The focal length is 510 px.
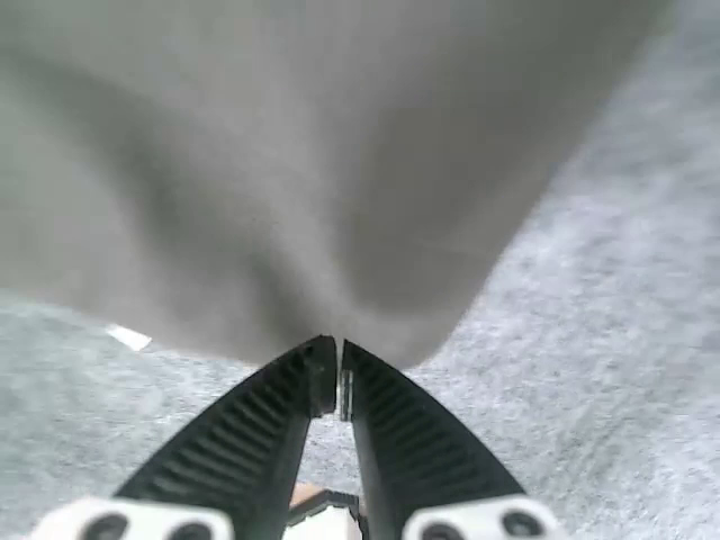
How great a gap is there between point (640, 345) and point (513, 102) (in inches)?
4.04

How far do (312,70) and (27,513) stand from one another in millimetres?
247

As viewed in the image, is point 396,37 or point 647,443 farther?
point 647,443

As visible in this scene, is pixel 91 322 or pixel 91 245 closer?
pixel 91 245

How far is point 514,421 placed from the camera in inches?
7.79

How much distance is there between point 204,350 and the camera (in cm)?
17.4

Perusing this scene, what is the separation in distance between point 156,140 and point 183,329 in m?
0.065

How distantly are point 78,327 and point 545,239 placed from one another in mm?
151

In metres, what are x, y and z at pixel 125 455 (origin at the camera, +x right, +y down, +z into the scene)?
(-0.103, 0.078, 0.215)

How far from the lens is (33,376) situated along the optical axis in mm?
184

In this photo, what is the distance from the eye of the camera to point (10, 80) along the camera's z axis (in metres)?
0.113

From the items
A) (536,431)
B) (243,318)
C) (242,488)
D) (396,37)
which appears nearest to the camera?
(242,488)

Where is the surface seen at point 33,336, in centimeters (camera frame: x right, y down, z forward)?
(-11.4, 2.2, 17.1)

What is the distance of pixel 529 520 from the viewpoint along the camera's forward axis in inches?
2.93

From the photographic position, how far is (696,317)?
0.539 ft

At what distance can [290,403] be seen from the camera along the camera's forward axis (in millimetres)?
107

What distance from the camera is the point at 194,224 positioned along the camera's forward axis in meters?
0.136

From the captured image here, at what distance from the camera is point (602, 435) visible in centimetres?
20.5

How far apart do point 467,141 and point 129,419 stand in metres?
0.167

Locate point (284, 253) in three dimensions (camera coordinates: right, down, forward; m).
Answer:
(-0.024, -0.005, 0.141)

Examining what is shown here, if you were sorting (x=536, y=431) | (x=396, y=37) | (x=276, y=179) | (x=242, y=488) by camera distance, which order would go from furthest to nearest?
(x=536, y=431) > (x=276, y=179) > (x=396, y=37) > (x=242, y=488)

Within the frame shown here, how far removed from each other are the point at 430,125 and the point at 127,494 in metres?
0.097

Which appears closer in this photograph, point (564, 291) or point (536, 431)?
point (564, 291)
